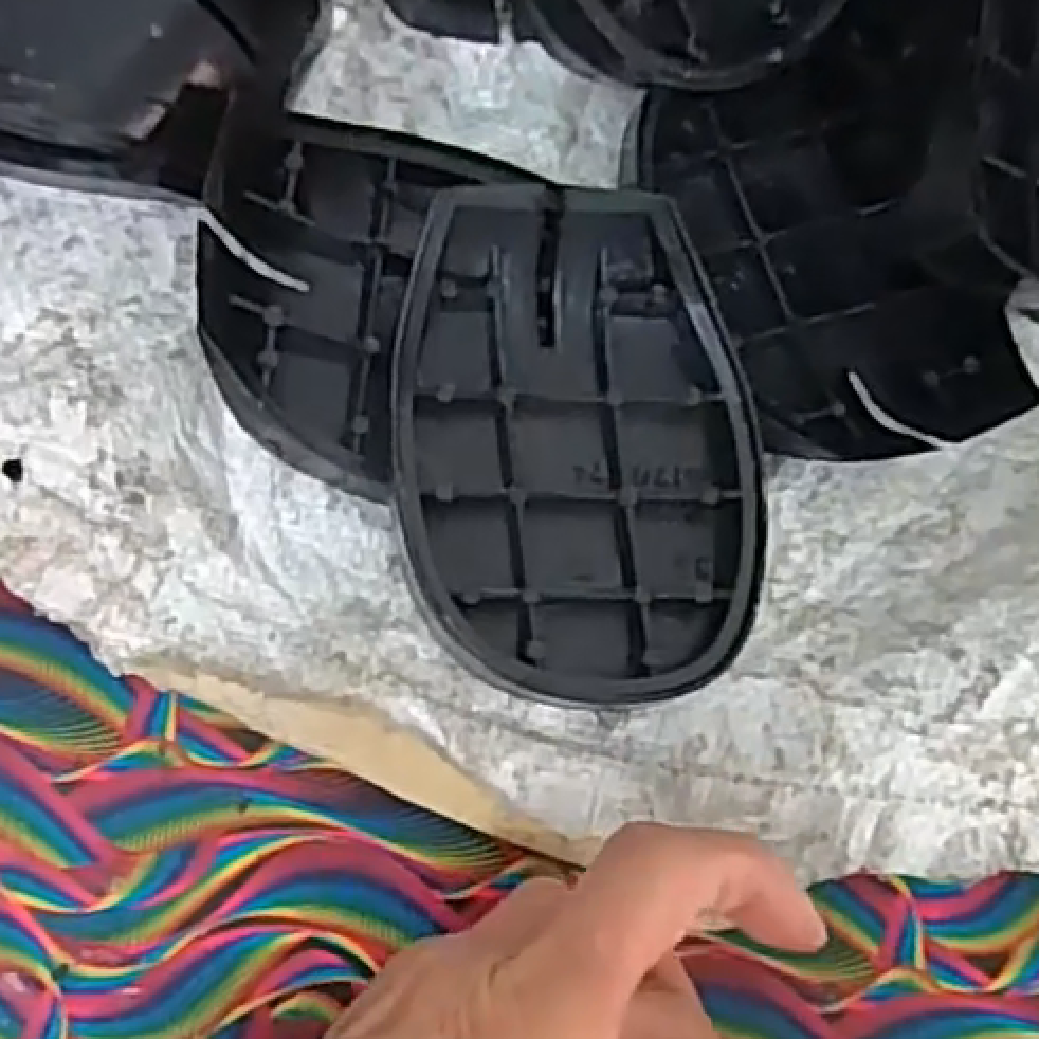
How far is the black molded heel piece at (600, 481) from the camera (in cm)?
30.9
